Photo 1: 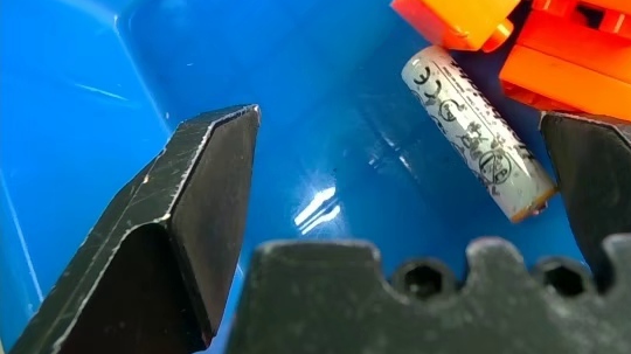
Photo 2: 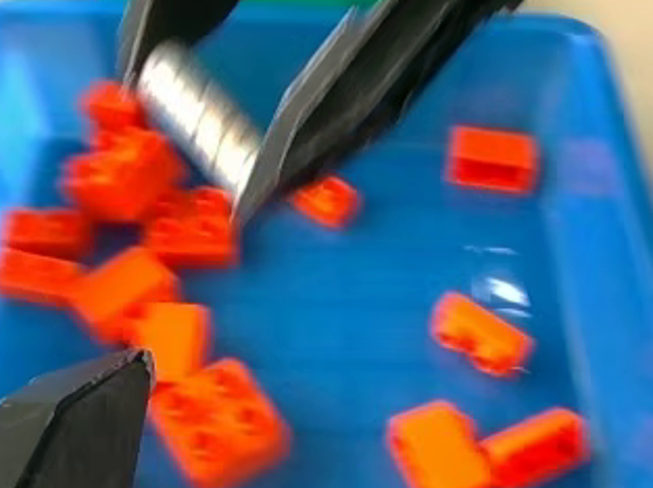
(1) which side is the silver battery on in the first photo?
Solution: right
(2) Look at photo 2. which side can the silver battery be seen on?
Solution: left
